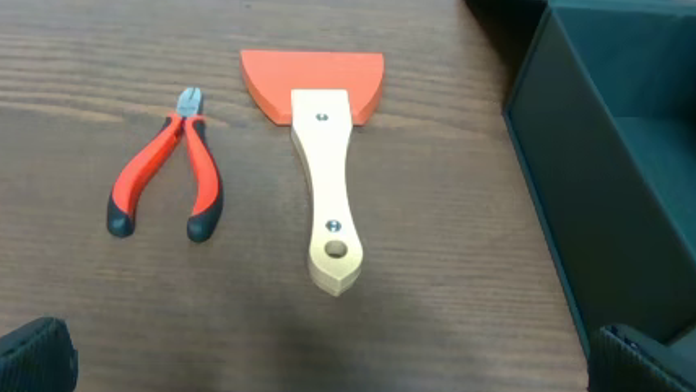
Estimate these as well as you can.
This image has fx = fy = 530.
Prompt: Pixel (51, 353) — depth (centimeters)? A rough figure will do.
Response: 9cm

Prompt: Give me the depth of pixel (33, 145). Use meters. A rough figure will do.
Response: 0.28m

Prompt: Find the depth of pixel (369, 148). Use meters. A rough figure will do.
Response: 0.31m

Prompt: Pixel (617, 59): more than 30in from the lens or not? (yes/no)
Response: no

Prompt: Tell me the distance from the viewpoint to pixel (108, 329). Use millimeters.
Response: 226mm

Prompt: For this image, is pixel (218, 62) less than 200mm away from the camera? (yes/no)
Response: no

